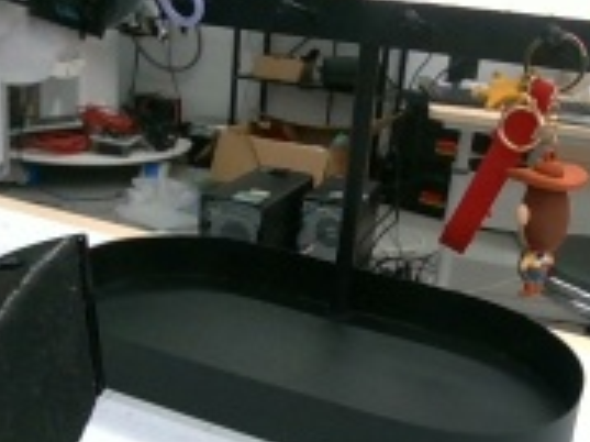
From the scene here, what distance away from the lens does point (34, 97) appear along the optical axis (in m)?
3.061

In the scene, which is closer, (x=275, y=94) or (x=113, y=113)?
(x=113, y=113)

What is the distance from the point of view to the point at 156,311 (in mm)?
442

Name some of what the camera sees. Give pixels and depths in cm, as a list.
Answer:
- hanging keychain (529,186): 35.7 cm

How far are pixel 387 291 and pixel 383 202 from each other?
8.443ft

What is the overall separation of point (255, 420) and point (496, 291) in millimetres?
2040

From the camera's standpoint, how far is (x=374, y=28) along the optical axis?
0.382 m

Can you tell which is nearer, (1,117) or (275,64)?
(1,117)

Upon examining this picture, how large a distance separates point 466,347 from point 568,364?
7.1 cm

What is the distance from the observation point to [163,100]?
339.9 centimetres

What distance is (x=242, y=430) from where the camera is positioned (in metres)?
0.326

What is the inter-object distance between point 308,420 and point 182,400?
6.3 centimetres

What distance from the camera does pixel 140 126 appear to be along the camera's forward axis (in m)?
3.148

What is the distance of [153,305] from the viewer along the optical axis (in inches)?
17.75

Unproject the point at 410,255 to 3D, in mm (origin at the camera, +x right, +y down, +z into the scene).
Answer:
(390, 118, 2406)

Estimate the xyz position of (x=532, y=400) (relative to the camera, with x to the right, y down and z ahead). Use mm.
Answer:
(128, 97, 379)

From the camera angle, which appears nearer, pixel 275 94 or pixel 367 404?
pixel 367 404

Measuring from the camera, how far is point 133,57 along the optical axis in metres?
3.571
